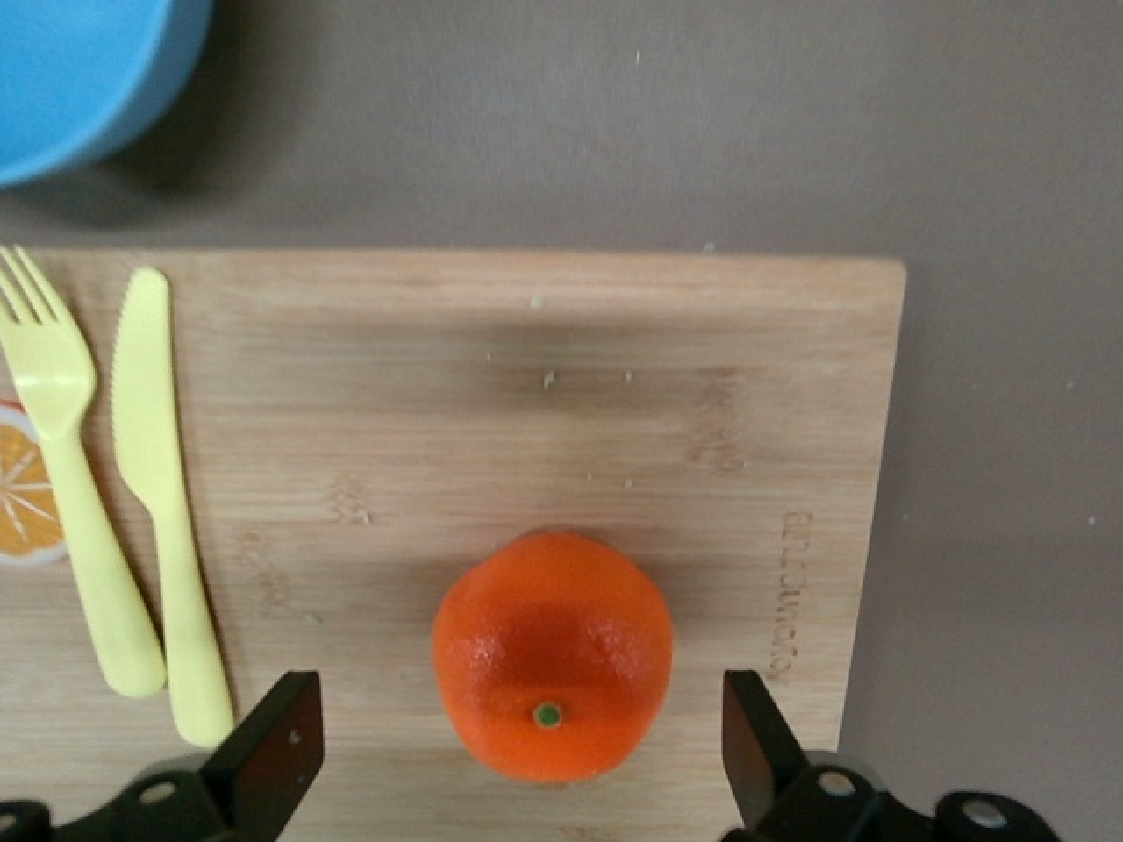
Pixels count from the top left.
Q: Figure out whether the cutting board or the orange is nearer the camera.
A: orange
Q: For a two-finger grasp, how wide is the orange in centimeters?
A: 7.3
